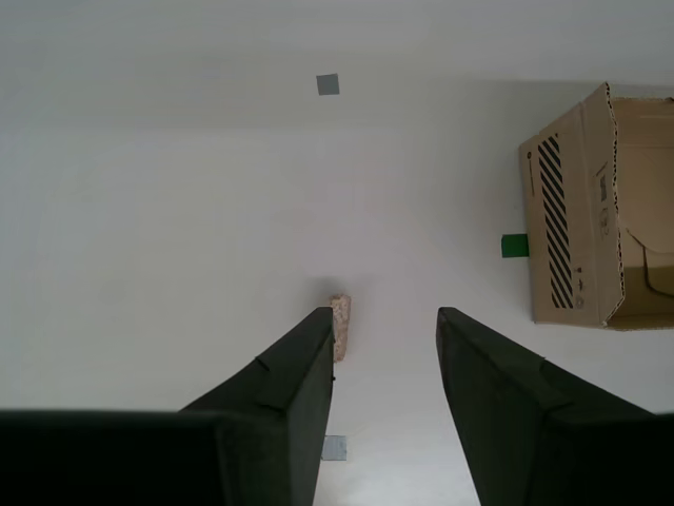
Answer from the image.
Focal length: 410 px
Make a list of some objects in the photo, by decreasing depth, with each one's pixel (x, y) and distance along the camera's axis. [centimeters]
gray square: [328, 84], 45.2 cm
green square: [513, 246], 44.8 cm
brown cardboard box: [598, 180], 32.3 cm

